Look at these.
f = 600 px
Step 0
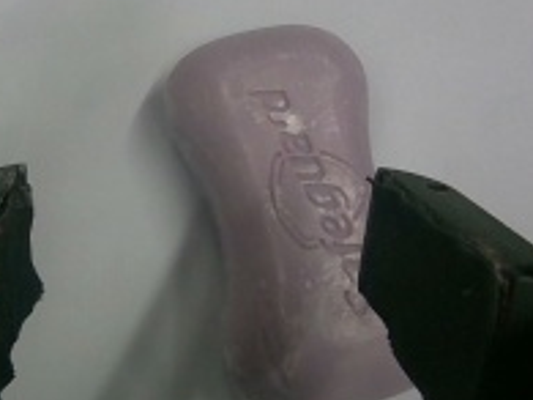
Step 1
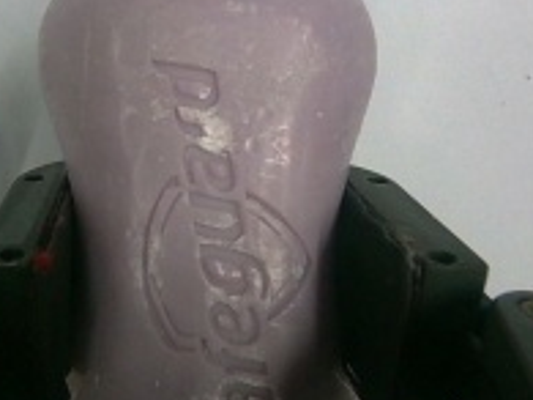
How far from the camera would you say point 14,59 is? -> 5.0in.
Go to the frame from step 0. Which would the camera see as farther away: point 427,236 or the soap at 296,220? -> The soap at 296,220.
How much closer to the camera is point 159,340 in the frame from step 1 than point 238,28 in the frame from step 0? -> 4.0in.
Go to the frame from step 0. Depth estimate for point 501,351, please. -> 3.0in.
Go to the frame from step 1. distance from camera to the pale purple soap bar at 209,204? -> 2.9in.
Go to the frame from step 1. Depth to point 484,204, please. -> 6.0in.
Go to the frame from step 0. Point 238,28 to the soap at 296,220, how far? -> 2.7in.
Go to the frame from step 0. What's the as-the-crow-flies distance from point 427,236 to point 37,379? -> 4.2in.
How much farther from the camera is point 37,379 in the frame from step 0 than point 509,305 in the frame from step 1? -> 2.8in.
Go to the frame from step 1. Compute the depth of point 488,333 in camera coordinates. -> 2.9in.
